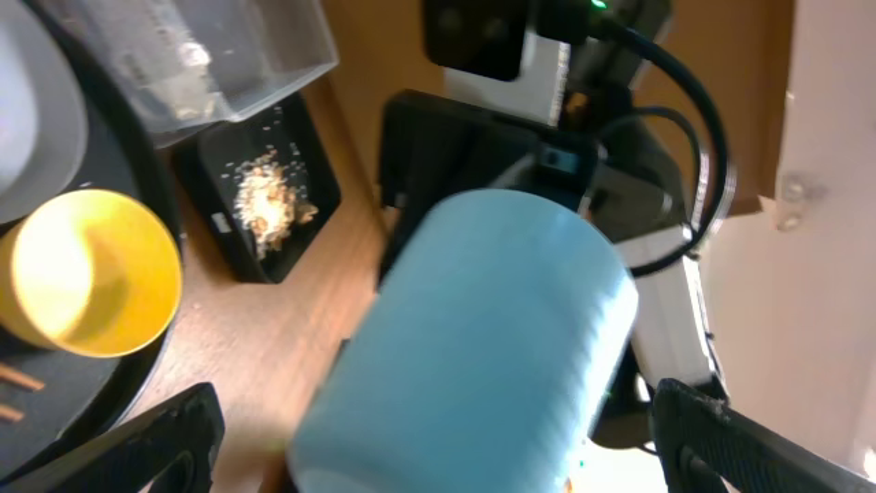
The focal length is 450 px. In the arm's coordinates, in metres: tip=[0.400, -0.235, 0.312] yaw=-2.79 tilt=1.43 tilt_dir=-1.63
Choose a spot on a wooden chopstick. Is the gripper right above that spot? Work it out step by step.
Wooden chopstick: at (19, 377)
Going straight down, the gripper lands at: (434, 404)
Gap right in the picture ≈ 0.083 m (measured in the arm's xy plane; from this camera angle, the point appears left of the landing spot)
Gap up in the picture ≈ 0.080 m
Picture right, in the arm's axes = (cos(yaw), sin(yaw)) = (cos(-2.79), sin(-2.79)) = (-0.939, -0.344)
Picture up, in the arm's axes = (-sin(yaw), cos(yaw)) = (0.344, -0.939)
Move = gap right × picture right + gap up × picture up = 0.083 × (-0.939, -0.344) + 0.080 × (0.344, -0.939) = (-0.050, -0.104) m
New position = tip + move = (0.400, -0.235) + (-0.050, -0.104) = (0.350, -0.339) m
Distance to move = √((-0.050)² + (-0.104)²) = 0.115 m
Lined up (within 0.02 m)? 0.115 ≥ 0.02, so no
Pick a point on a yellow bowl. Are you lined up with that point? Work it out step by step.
Yellow bowl: at (89, 255)
Going straight down, the gripper lands at: (434, 404)
Gap right in the picture ≈ 0.077 m (measured in the arm's xy plane; from this camera angle, the point appears left of the landing spot)
Gap up in the picture ≈ 0.177 m
Picture right, in the arm's axes = (cos(yaw), sin(yaw)) = (cos(-2.79), sin(-2.79)) = (-0.939, -0.344)
Picture up, in the arm's axes = (-sin(yaw), cos(yaw)) = (0.344, -0.939)
Move = gap right × picture right + gap up × picture up = 0.077 × (-0.939, -0.344) + 0.177 × (0.344, -0.939) = (-0.011, -0.193) m
New position = tip + move = (0.400, -0.235) + (-0.011, -0.193) = (0.389, -0.428) m
Distance to move = √((-0.011)² + (-0.193)²) = 0.193 m
Lined up (within 0.02 m)? 0.193 ≥ 0.02, so no
